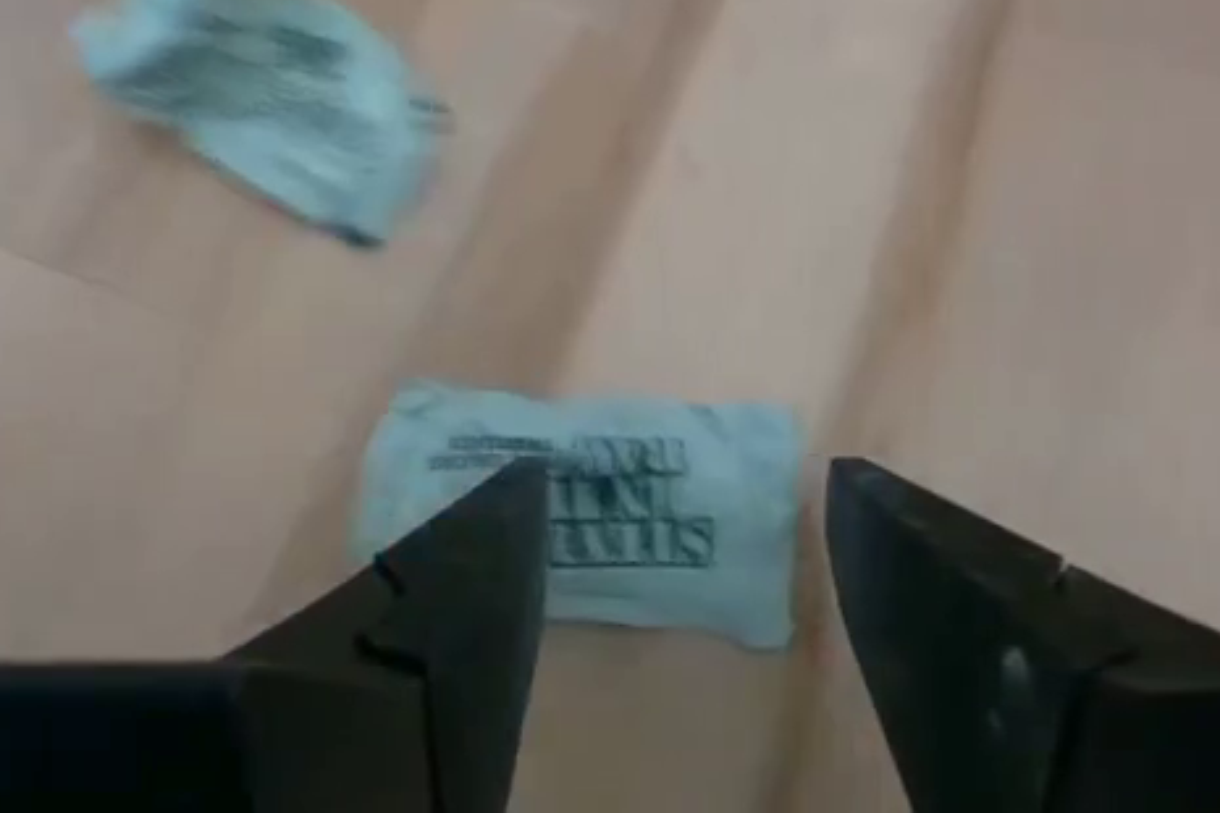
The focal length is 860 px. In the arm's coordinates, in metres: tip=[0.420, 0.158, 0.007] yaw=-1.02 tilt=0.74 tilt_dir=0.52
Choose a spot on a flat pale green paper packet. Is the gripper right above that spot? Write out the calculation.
Flat pale green paper packet: pixel (586, 512)
Going straight down, the gripper lands at: (683, 503)
Error right in the image ~ -0.014 m
Error up in the image ~ -0.001 m
Image right, in the arm's axes = (cos(yaw), sin(yaw)) = (cos(-1.02), sin(-1.02)) = (0.523, -0.852)
Image up, in the arm's axes = (-sin(yaw), cos(yaw)) = (0.852, 0.523)
Move = error right * image right + error up * image up = -0.014 * (0.523, -0.852) + (-0.001) * (0.852, 0.523) = (-0.008, 0.011) m
New position = tip + move = (0.420, 0.158) + (-0.008, 0.011) = (0.412, 0.169) m
Distance to move = sqrt((-0.008)**2 + 0.011**2) = 0.014 m
Lined up (within 0.02 m)? 0.014 < 0.02, so yes
